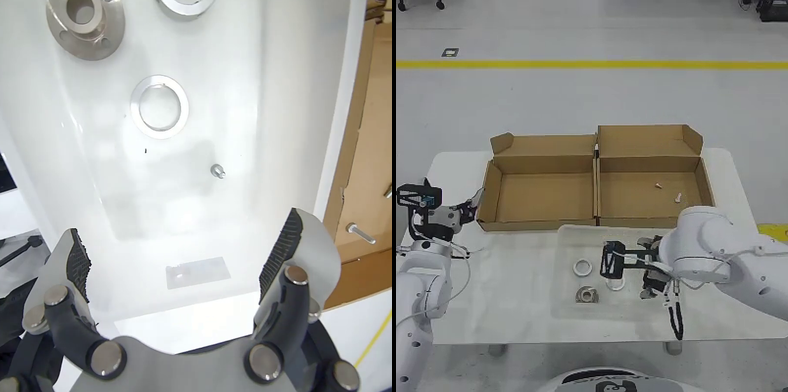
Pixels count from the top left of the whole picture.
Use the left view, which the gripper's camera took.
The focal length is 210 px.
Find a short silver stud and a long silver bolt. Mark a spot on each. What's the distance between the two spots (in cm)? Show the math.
Short silver stud: at (217, 170), depth ≈ 21.6 cm
Long silver bolt: at (360, 233), depth ≈ 28.3 cm
Difference in the image plane ≈ 23.2 cm
Depth difference = 28.3 - 21.6 = 6.7 cm
Total distance = √(difference in the image plane² + depth difference²) = √(23.2² + 6.7²) = 24.1 cm
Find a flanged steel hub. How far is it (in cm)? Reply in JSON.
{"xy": [84, 21], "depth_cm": 13.7}
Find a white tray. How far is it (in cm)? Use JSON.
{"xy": [269, 104], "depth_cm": 19.8}
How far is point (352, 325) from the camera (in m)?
2.00
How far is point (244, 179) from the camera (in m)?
0.23
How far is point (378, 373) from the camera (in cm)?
303.0
